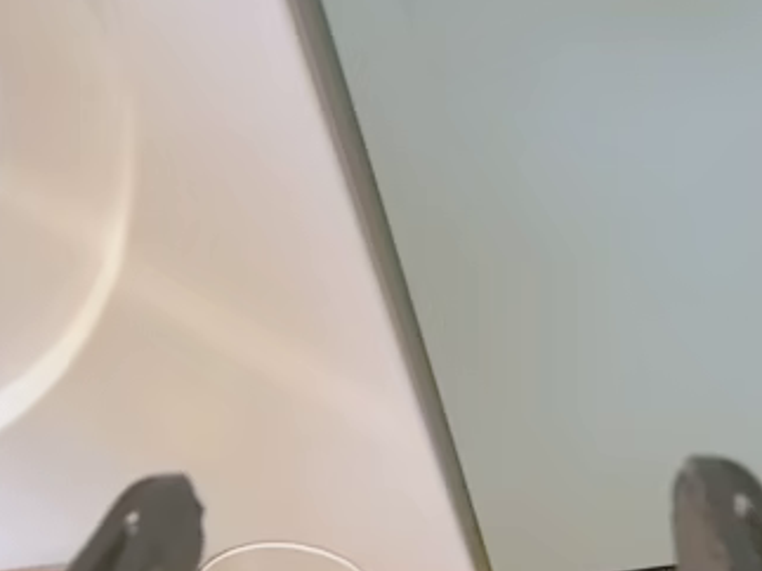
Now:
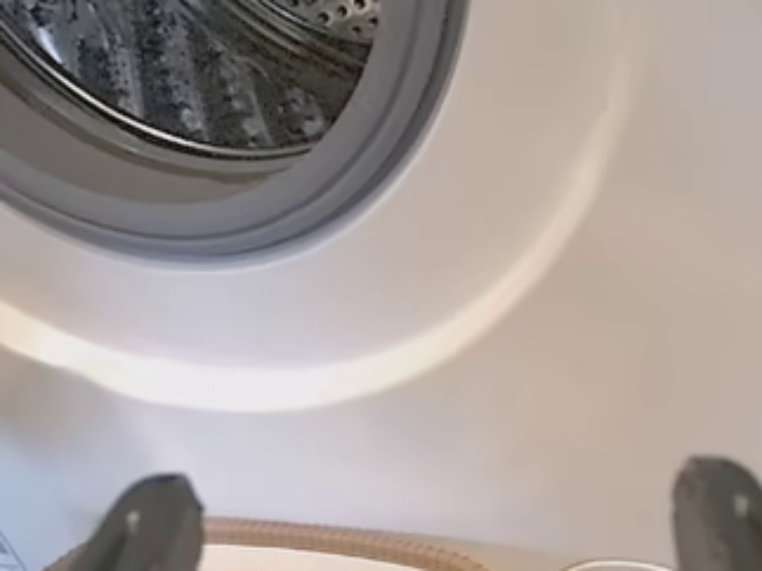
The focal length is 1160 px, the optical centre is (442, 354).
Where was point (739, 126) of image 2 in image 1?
[229, 146]
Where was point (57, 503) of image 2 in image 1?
out of view
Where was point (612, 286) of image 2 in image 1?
[169, 299]
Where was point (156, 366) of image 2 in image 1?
out of view
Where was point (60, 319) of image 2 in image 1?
out of view
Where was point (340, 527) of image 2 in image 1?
out of view
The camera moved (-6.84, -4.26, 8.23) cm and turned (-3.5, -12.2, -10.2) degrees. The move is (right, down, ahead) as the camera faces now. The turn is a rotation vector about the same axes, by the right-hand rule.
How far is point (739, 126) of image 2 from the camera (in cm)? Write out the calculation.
In image 1: (229, 146)
Lens distortion: small
Corrected for the turn = (229, 146) rotated by (3.5, 12.2, 10.2) degrees = (522, 63)
Disparity in x = 522 − 739 = -217 px
Pixels from centre = 522 − 442 = 80 px
Depth = (focal length × move right − pixels from centre × move ahead) / disparity = (1160 × (-6.84) − 80 × 8.23) / (-217) = (-7934.4 − 658.4) / (-217) = -8592.8 / (-217) = 39.6 cm
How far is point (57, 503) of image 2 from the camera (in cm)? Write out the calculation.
In image 1: out of view, so can't triangulate
Depth ≈ 69.3 cm
